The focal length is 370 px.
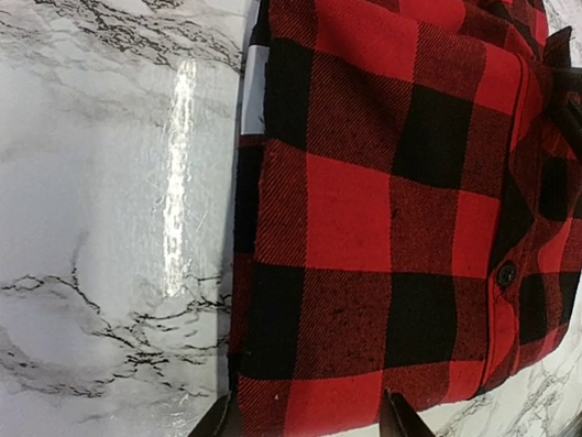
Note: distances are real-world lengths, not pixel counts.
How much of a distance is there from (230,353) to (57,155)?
94 millimetres

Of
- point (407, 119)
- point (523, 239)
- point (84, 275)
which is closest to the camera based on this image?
point (84, 275)

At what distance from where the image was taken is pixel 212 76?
132 millimetres

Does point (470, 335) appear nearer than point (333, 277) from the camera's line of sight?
No

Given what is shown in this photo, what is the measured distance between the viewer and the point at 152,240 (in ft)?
0.401

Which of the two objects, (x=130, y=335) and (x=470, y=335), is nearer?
(x=130, y=335)

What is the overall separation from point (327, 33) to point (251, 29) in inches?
1.48

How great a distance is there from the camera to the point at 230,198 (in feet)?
0.444

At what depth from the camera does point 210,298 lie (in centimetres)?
13.1

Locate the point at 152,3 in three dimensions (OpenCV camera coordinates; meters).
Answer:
(-0.054, -0.083, 0.121)

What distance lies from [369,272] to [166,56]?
0.109m

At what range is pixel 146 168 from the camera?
122 mm

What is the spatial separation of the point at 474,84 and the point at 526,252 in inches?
3.51

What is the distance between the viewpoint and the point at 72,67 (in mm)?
108

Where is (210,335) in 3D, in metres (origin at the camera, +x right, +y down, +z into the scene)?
(-0.030, 0.043, 0.131)

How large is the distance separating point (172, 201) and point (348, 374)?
0.290 ft

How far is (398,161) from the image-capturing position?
14.4cm

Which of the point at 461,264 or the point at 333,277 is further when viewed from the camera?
the point at 461,264

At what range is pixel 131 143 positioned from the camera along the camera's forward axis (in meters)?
0.119

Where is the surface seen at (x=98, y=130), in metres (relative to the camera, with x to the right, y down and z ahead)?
(-0.066, -0.030, 0.114)

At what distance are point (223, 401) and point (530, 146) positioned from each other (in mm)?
169

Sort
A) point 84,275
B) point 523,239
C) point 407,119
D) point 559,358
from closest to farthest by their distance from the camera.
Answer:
1. point 84,275
2. point 407,119
3. point 523,239
4. point 559,358

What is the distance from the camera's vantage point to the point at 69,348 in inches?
4.21
